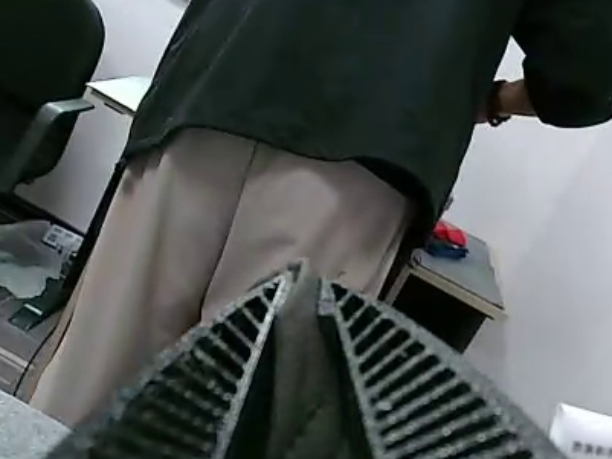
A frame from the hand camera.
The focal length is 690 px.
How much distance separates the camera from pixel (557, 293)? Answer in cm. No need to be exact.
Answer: 148 cm
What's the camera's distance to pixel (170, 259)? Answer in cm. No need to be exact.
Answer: 77 cm
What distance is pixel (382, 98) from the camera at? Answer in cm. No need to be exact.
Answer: 69 cm
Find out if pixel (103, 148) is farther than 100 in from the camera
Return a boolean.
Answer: false
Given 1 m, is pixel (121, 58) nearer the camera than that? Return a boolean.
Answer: false
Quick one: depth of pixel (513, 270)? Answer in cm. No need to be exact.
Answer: 155 cm
